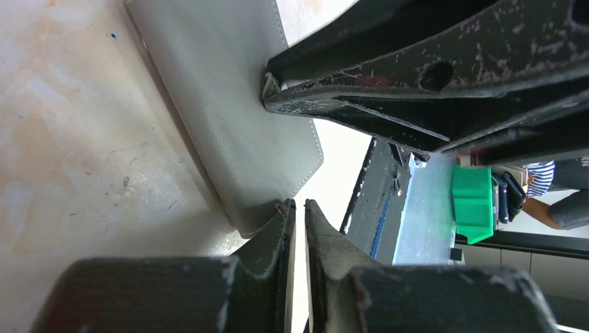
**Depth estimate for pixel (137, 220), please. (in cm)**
10.4 cm.

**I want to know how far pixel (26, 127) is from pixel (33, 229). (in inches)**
My estimate is 1.1 in.

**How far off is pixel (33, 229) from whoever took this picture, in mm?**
Close to 80 mm.

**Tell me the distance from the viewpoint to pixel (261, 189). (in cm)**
Roughly 14.1 cm.

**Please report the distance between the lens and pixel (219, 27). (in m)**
Pixel (219, 27) sits about 0.125 m away.

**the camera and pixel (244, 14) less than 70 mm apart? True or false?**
False.

